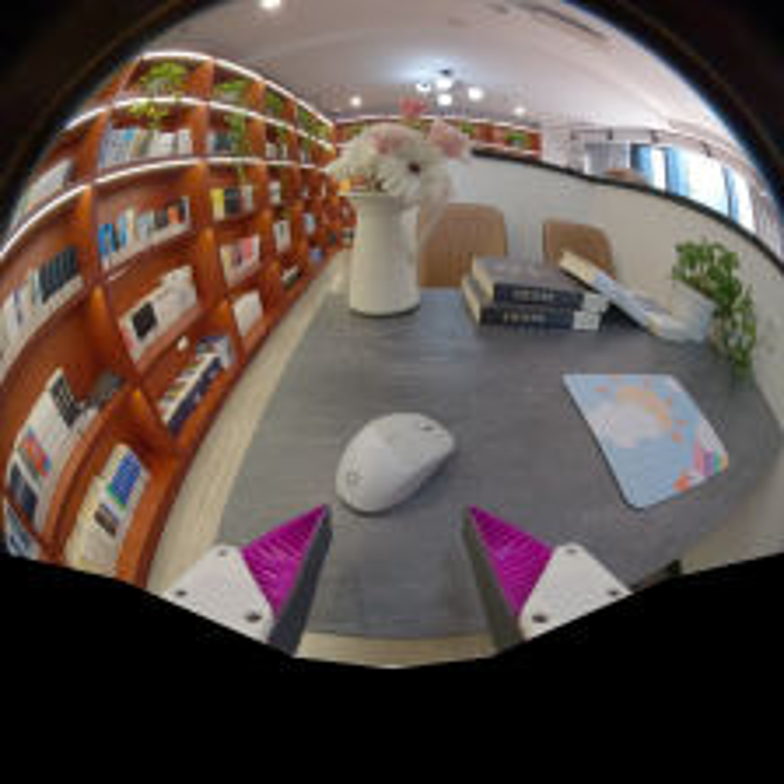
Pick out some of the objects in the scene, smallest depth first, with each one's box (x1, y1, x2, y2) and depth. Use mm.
- white computer mouse: [336, 413, 455, 511], 224 mm
- book: [462, 276, 602, 329], 458 mm
- book: [472, 256, 609, 312], 465 mm
- white pitcher vase: [346, 192, 444, 315], 478 mm
- brown chair: [542, 220, 616, 280], 967 mm
- brown chair: [416, 203, 508, 287], 1189 mm

